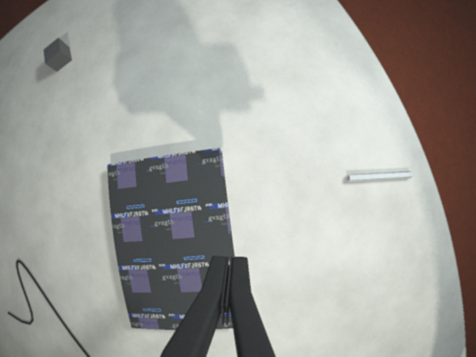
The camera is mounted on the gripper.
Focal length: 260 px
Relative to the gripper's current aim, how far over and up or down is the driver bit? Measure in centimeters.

Right by 14.6 centimeters, up by 1.3 centimeters.

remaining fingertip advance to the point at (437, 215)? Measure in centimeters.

~10.4 centimeters.

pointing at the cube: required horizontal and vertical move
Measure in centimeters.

Left by 24.3 centimeters, up by 16.2 centimeters.

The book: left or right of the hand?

Left.

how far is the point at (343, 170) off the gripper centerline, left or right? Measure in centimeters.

Right by 10.8 centimeters.

